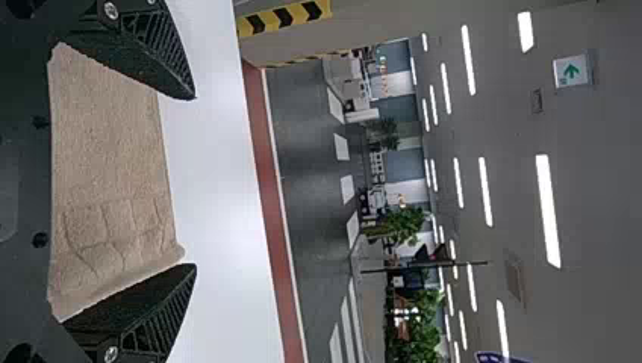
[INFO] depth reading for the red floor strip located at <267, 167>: 302 centimeters.
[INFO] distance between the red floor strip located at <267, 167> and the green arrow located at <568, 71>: 262 centimeters.
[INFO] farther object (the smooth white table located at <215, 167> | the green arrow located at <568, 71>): The green arrow.
